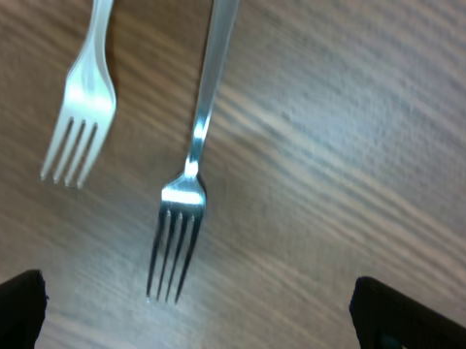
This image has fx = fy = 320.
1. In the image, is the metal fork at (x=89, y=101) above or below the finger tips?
Above
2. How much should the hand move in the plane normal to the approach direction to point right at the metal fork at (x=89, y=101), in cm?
Left 5.5 centimetres / up 3.6 centimetres
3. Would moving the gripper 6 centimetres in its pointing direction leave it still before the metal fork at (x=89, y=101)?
Yes
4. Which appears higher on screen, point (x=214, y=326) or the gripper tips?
The gripper tips
